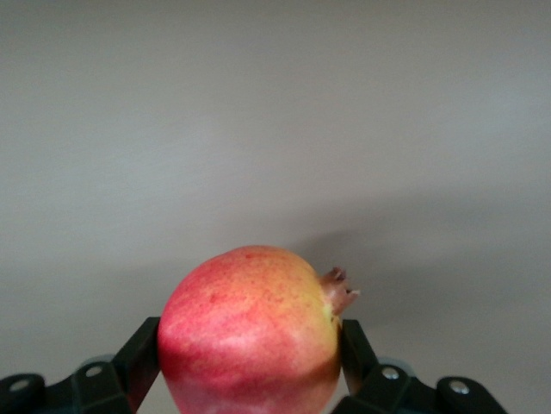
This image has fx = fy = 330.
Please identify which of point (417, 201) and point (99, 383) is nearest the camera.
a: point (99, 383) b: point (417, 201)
a
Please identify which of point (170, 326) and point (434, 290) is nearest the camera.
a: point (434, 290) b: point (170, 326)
b
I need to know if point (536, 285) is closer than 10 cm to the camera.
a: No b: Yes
a
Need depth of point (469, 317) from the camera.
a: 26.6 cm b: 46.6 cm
a
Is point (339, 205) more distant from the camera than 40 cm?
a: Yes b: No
b
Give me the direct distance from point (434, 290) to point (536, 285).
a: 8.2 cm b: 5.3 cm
a
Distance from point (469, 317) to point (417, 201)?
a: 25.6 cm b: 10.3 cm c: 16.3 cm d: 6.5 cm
b
